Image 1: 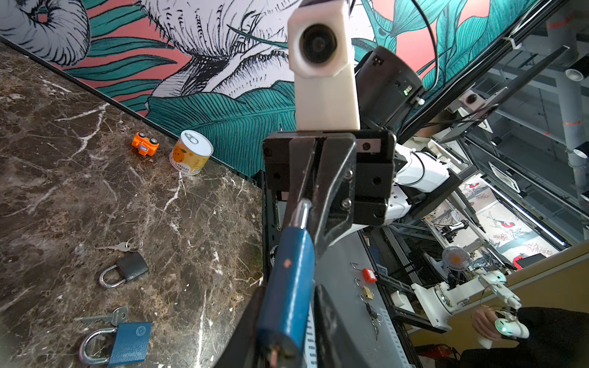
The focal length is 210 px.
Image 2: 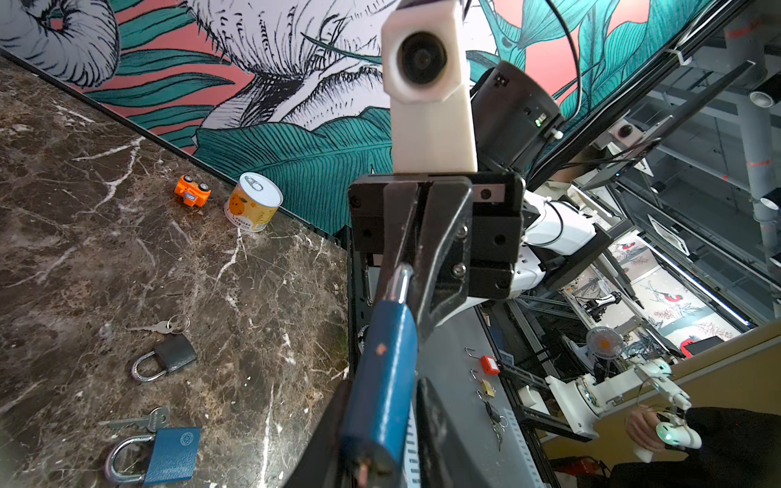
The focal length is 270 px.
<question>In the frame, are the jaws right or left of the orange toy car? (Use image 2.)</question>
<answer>right</answer>
